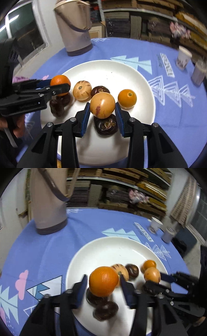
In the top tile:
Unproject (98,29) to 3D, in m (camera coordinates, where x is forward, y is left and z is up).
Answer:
(1.040, 0.064, 0.892)

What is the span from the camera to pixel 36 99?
71 millimetres

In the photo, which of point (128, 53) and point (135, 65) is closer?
point (135, 65)

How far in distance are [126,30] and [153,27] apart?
432mm

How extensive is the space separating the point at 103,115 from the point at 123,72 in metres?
0.137

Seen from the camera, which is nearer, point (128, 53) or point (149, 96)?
point (149, 96)

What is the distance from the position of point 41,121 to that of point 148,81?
0.294 metres

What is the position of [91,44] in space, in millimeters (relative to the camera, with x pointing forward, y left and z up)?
(401, 62, 229)

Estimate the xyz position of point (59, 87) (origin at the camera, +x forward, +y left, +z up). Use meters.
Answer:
(0.128, 0.076, -0.004)

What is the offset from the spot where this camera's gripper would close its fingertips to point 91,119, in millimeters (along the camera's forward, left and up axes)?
(23, 23, -33)

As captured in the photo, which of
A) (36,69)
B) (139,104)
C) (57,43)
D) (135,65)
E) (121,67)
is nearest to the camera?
(139,104)

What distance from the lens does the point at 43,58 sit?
0.985 meters

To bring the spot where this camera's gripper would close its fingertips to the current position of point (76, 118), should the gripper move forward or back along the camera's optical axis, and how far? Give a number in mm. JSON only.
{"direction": "back", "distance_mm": 50}

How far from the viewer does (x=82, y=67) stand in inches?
9.39

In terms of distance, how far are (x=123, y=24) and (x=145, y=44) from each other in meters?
0.888

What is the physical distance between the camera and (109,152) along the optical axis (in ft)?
0.323

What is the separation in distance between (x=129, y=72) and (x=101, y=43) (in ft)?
1.063

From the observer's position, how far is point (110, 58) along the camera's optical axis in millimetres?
303

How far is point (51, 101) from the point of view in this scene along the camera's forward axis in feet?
0.487

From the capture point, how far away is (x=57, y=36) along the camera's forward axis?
41.40 inches

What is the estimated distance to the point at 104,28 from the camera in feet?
3.444

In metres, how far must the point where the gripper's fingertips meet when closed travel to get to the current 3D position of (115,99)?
0.054

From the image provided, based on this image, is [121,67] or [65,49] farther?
[65,49]

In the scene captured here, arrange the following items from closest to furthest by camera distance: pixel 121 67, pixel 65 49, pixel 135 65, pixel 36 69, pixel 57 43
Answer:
pixel 121 67, pixel 135 65, pixel 65 49, pixel 36 69, pixel 57 43

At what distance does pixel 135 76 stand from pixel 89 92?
0.114m

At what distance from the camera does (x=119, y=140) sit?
0.368 feet

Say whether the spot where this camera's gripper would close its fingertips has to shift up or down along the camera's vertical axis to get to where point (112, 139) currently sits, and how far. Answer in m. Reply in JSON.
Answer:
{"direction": "down", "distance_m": 0.061}
